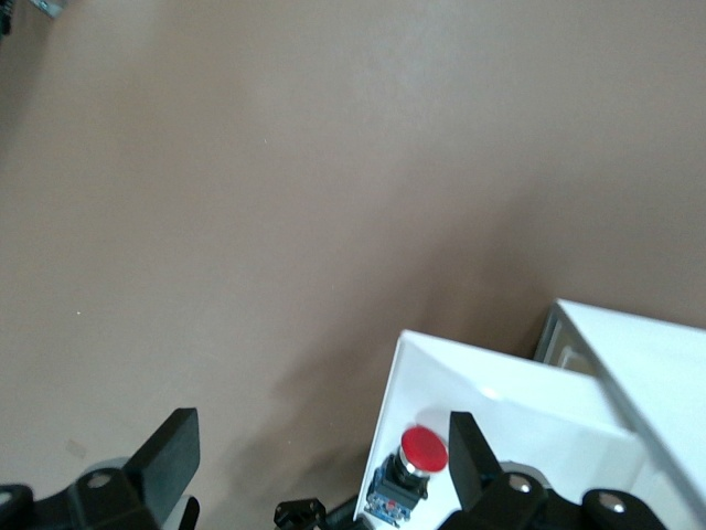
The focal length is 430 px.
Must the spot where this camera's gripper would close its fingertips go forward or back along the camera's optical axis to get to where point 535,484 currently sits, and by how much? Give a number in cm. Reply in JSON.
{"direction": "back", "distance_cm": 6.0}

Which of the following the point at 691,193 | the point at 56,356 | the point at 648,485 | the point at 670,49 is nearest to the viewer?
the point at 648,485

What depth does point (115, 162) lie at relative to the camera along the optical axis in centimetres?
45.7

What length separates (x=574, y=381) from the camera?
0.287 meters

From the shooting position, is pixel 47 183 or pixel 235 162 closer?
pixel 235 162

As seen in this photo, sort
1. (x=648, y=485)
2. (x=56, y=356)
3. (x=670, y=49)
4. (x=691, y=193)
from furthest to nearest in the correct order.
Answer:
(x=56, y=356), (x=691, y=193), (x=670, y=49), (x=648, y=485)

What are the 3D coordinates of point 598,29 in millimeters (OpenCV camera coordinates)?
(205, -201, 358)

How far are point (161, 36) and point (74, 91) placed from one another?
115 mm

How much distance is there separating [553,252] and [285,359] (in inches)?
12.36

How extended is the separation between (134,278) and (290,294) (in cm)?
19.0

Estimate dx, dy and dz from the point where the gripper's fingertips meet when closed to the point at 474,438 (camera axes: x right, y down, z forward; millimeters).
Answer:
(46, -8, -37)

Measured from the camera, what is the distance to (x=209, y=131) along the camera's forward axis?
0.433 m

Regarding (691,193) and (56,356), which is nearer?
(691,193)

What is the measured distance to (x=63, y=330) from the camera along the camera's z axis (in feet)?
1.759

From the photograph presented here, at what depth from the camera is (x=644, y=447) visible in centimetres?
23.4

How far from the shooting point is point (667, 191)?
1.270ft

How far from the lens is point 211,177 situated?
44.7cm

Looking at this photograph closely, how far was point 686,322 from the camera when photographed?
421mm

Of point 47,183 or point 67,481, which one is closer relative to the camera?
point 47,183

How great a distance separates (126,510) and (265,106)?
387 mm

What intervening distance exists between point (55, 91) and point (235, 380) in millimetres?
371

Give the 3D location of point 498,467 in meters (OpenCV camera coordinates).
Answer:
(0.039, 0.054, 0.115)

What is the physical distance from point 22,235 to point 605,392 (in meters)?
0.615

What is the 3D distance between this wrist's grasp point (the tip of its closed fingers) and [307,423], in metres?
0.386

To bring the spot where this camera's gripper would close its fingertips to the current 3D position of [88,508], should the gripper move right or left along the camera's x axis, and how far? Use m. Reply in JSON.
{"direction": "left", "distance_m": 0.050}

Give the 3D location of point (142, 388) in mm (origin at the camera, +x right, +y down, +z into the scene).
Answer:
(-274, 156, 545)

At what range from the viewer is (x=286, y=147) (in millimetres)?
426
